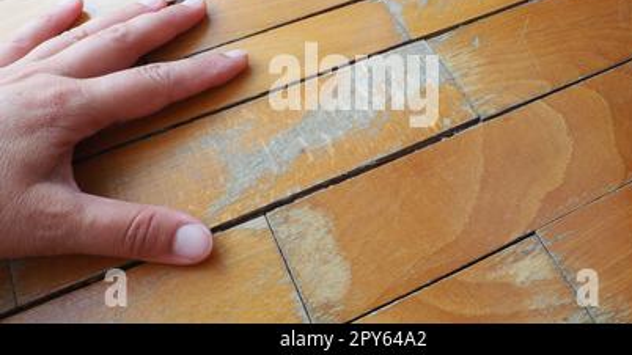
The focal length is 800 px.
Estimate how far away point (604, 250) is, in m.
0.357
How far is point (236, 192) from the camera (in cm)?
36.8
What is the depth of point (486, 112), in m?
0.395
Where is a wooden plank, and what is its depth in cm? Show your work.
Position in the image: (239, 165)
Edge pixels: (13, 263), (459, 93)
Size in the image = sqrt((459 - 13)**2 + (263 - 93)**2) = 477 px
Real size ~ 22.5 cm
Distance from the camera = focal length * real size / size in the image = 800 * 22.5 / 477 = 37.7 cm
